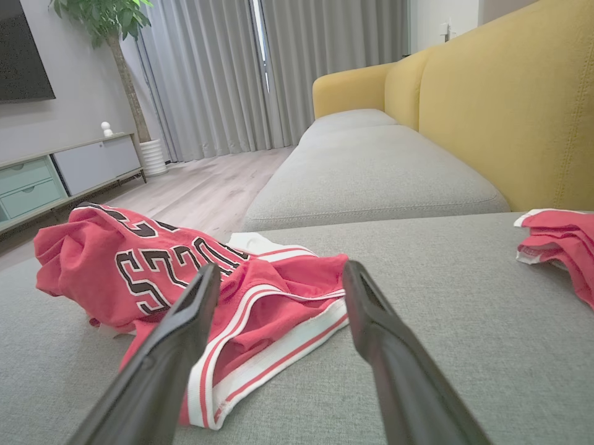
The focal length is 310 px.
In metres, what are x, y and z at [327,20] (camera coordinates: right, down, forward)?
(0.305, -2.051, 3.250)

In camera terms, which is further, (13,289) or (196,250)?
(13,289)

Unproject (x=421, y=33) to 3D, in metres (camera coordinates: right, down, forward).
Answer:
(1.020, -1.550, 2.660)

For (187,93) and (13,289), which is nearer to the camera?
(13,289)

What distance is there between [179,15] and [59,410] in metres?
4.140

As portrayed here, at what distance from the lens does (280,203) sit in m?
0.681

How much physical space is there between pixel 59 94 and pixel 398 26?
320.7 cm

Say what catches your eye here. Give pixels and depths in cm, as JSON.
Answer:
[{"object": "garment", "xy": [177, 277], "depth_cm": 25.2}]

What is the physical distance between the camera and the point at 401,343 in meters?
0.072

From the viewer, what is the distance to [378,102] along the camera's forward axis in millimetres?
2602

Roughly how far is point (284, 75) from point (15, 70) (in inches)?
94.72

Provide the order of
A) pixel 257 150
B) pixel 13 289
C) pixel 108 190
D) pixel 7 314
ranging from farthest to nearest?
pixel 257 150
pixel 108 190
pixel 13 289
pixel 7 314

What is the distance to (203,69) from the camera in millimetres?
3556

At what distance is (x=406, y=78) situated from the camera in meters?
1.712

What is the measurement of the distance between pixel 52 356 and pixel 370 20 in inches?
148.17

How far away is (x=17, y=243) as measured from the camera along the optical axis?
178.3 cm

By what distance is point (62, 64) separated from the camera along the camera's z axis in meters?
2.526

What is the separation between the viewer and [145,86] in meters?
3.623
